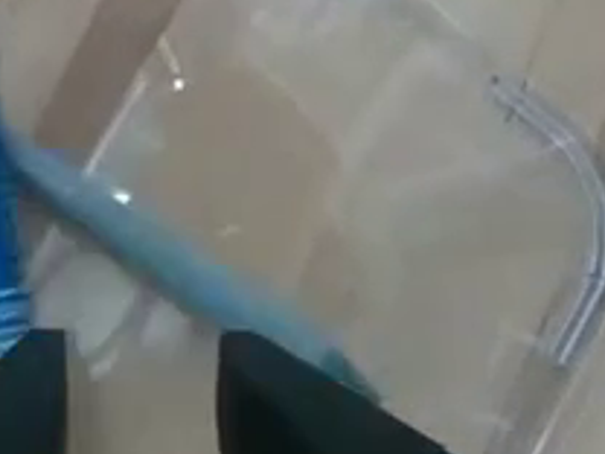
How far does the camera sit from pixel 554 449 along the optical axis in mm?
192

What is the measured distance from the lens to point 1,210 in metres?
0.15

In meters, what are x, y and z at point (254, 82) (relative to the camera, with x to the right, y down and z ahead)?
(-0.009, -0.026, 0.175)

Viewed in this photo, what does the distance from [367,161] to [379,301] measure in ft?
0.09

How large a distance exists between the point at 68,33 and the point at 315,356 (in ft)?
0.24

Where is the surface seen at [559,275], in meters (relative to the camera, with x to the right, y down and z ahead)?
(0.047, 0.009, 0.197)

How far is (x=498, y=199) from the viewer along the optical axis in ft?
0.63

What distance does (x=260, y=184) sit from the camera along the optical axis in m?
0.17

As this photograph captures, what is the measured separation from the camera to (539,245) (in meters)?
0.20

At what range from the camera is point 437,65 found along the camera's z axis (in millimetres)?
191

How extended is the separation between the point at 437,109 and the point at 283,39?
3.3 centimetres

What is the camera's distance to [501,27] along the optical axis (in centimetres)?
19.7

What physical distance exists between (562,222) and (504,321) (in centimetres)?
2.3

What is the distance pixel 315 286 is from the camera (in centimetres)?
17.6

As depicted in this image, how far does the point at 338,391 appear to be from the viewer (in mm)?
91

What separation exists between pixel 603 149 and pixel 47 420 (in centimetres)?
15.0

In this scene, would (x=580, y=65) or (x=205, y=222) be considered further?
(x=580, y=65)

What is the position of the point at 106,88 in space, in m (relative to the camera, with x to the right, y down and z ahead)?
(-0.035, -0.024, 0.164)

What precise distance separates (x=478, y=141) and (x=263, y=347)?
0.10 m

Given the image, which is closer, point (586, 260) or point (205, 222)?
point (205, 222)
